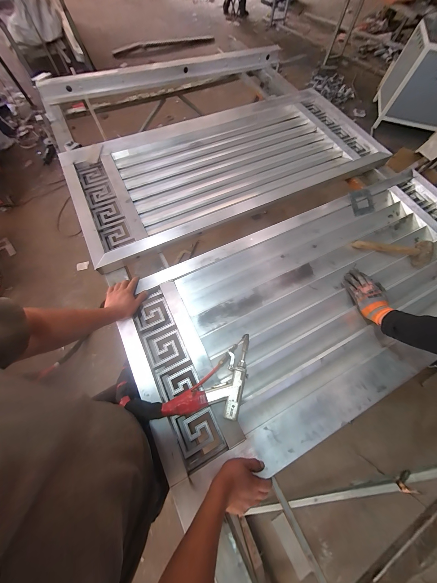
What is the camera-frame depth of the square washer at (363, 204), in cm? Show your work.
Edge pixels: (359, 189), (364, 214)
Physical size across the view ≈ 11.7 cm
Size in pixels = √((364 − 359)² + (214 − 189)²) = 25 px
Focal length ≈ 200 px
Distance from the camera = focal length × physical size / size in pixels = 200 × 11.7 / 25 = 93.6 cm
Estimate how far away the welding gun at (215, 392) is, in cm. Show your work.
Edge pixels: (162, 412), (249, 339)
Physical size across the view ≈ 32.6 cm
Size in pixels = √((249 − 162)² + (412 − 339)²) = 114 px
Distance from the camera = focal length × physical size / size in pixels = 200 × 32.6 / 114 = 57.2 cm
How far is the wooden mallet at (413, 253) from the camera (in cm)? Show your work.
Edge pixels: (351, 247), (434, 247)
Physical size across the view ≈ 31.5 cm
Size in pixels = 434 − 351 = 83 px
Distance from the camera = focal length × physical size / size in pixels = 200 × 31.5 / 83 = 75.9 cm
